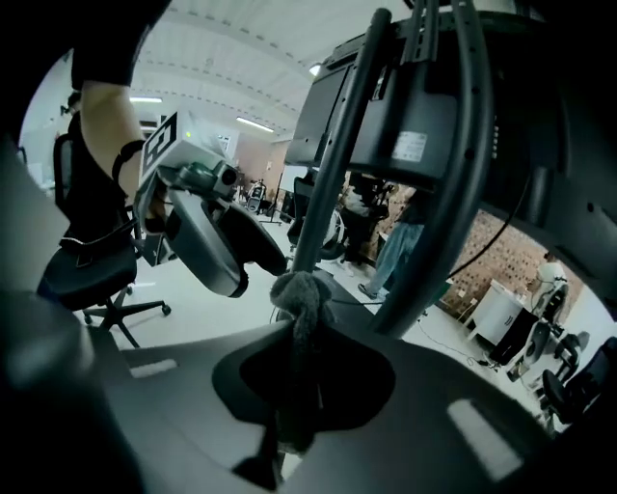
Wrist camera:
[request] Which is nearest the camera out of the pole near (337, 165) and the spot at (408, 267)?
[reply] The spot at (408, 267) is closer to the camera.
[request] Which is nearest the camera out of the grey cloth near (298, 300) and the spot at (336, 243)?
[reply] The grey cloth near (298, 300) is closer to the camera.
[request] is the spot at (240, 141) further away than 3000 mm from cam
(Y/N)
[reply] Y
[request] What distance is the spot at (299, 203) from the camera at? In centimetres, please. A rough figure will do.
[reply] Maybe 145 cm.
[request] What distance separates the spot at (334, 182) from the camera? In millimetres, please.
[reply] Its depth is about 247 mm.
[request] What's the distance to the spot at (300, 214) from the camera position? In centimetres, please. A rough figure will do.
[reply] It's 146 cm away.
